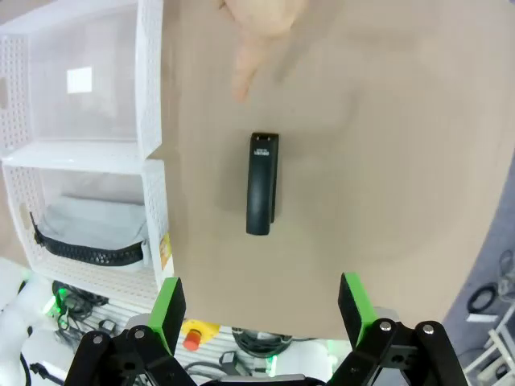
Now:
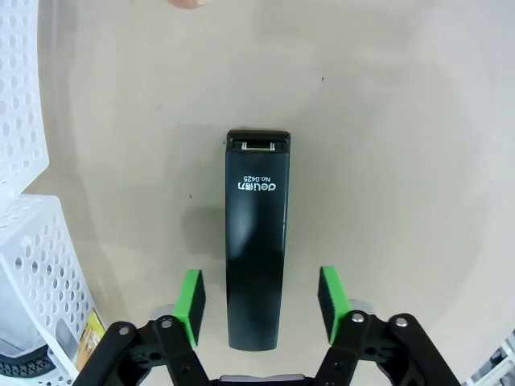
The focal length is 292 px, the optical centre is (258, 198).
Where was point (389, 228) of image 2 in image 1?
[333, 184]
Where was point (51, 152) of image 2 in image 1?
[162, 138]
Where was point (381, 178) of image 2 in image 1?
[325, 156]
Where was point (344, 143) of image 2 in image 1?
[304, 139]
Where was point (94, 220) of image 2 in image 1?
[181, 175]
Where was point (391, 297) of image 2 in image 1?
[343, 231]
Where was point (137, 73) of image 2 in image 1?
[212, 105]
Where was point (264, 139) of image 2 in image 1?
[266, 136]
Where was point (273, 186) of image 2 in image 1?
[267, 153]
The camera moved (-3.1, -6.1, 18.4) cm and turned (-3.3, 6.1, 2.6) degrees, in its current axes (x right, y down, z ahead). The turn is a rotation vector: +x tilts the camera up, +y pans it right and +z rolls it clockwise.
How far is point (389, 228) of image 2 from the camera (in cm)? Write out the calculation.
Same point in image 1: (333, 184)
Lens distortion: too large to triangulate
Depth by eye ≈ 17.7 cm
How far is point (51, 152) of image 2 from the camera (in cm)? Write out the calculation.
Same point in image 1: (162, 138)
Lens distortion: too large to triangulate
Depth by eye ≈ 15.5 cm
